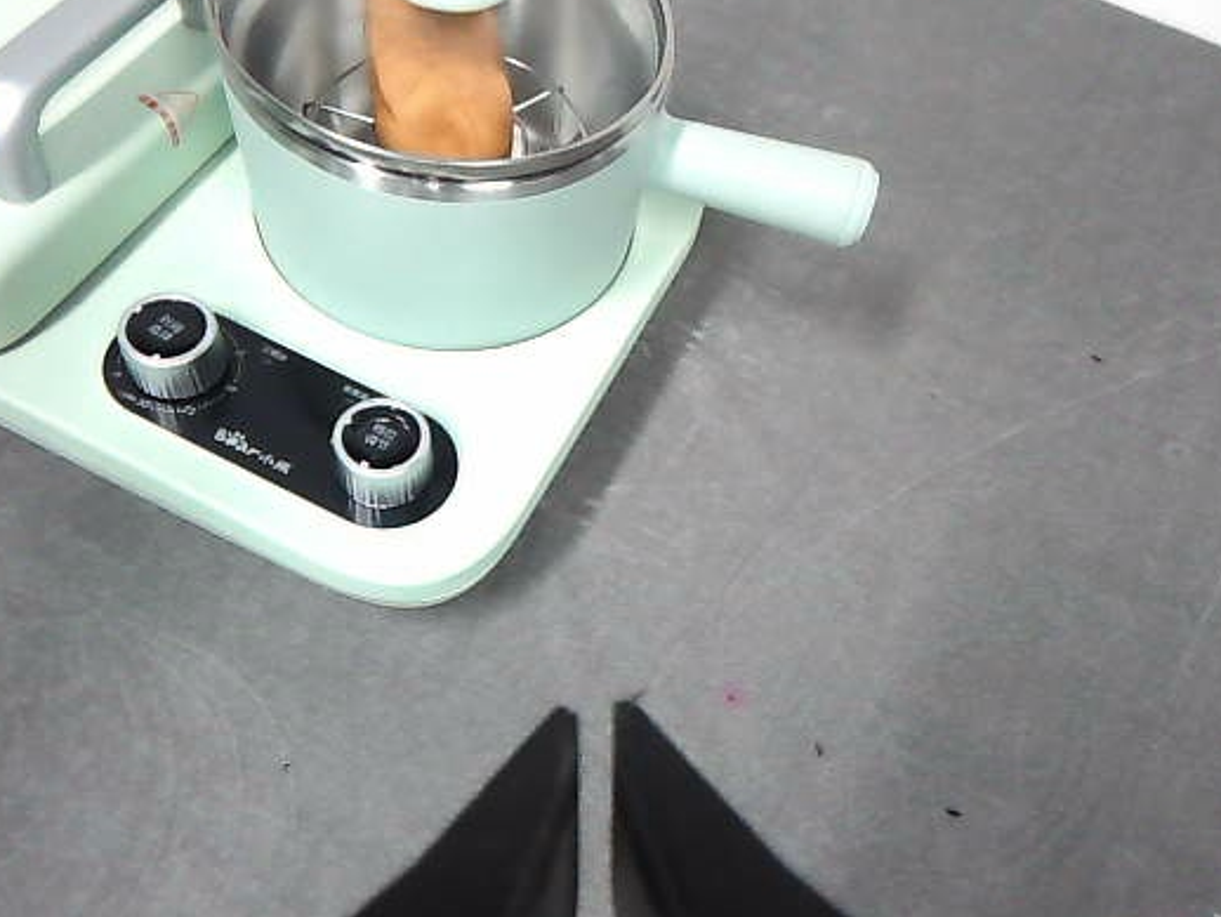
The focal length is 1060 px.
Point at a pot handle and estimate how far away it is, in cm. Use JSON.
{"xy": [816, 194], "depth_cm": 38.3}
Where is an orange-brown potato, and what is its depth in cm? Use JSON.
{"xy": [444, 102], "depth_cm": 36.6}
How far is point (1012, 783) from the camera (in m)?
0.40
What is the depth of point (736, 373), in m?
0.49
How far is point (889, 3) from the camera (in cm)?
63.8
